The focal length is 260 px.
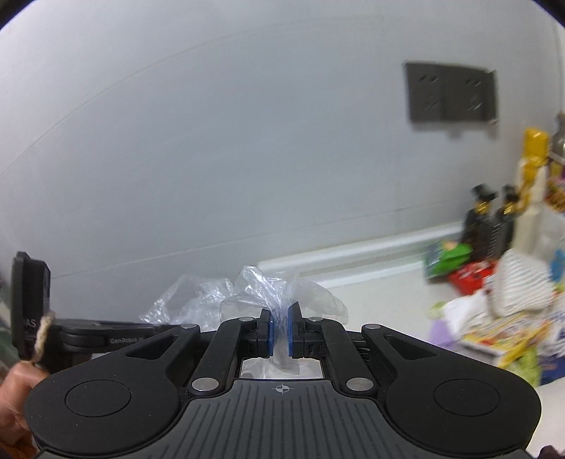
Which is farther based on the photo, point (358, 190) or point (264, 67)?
point (358, 190)

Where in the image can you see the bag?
(268,286)

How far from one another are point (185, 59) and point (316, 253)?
0.356m

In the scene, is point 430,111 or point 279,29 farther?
point 430,111

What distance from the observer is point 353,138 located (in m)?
0.329

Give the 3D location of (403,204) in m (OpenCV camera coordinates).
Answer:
(0.191, -0.062, 0.386)

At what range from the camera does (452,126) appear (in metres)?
0.308

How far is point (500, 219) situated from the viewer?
0.331 metres

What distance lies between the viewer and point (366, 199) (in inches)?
15.03

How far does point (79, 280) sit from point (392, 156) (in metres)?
0.689

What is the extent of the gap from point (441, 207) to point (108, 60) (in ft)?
1.905

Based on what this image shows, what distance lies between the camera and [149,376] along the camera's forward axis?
5.4 centimetres

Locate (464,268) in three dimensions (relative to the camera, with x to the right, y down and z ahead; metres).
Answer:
(0.283, 0.039, 0.341)

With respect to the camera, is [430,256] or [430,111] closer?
[430,111]

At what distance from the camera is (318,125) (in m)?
0.320

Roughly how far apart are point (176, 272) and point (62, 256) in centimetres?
30.8

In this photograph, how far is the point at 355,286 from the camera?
43.0cm

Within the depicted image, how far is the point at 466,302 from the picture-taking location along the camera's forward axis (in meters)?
0.312
